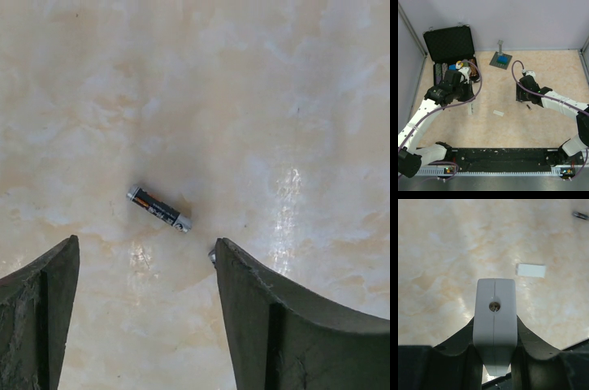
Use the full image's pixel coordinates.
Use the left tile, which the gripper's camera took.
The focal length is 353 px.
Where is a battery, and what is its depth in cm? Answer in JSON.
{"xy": [159, 209], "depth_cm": 21.0}
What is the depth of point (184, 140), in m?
0.21
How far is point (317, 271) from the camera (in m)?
0.21
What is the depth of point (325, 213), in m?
0.21
